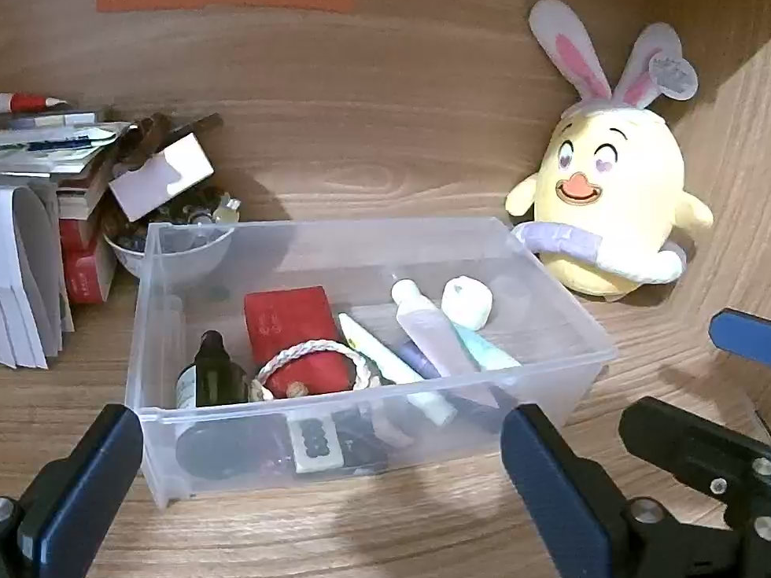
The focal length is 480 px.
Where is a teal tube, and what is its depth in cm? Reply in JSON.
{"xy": [488, 352], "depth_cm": 31.1}
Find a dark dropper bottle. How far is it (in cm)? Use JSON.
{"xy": [211, 372], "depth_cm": 24.0}
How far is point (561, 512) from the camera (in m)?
0.077
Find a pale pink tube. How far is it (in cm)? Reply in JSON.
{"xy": [429, 325], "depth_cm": 31.3}
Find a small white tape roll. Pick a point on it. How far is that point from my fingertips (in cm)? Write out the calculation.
Where the fingertips would meet: at (321, 404), depth: about 13.1 cm
Small white tape roll: at (466, 303), depth: about 34.2 cm
Ahead = object depth - fingertip depth = 34.2 - 13.1 = 21.1 cm
Right of the fingertips: about 10.6 cm
Down from the fingertips: about -1.7 cm
Distance = sqrt(ahead^2 + right^2 + down^2) = sqrt(21.1^2 + 10.6^2 + (-1.7)^2) = 23.7 cm
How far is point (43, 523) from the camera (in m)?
0.066
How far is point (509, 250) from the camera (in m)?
0.332
